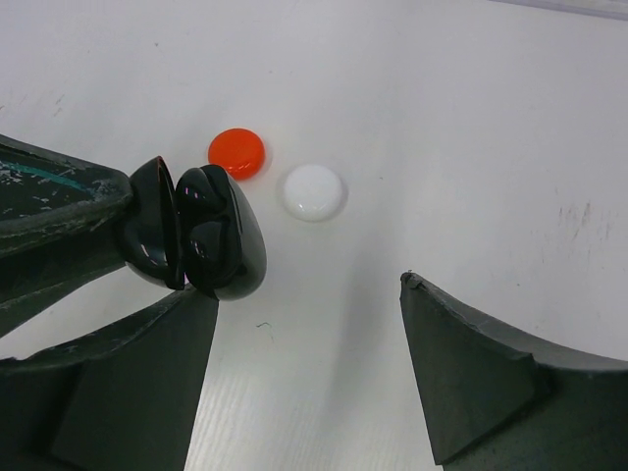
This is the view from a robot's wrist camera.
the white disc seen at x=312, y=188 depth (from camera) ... 31.0 cm.
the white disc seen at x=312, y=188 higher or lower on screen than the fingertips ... Higher.
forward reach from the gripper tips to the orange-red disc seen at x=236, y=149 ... 18.2 cm.
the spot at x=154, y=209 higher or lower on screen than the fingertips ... Higher.
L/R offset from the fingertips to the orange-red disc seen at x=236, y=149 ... Left by 6.3 cm.
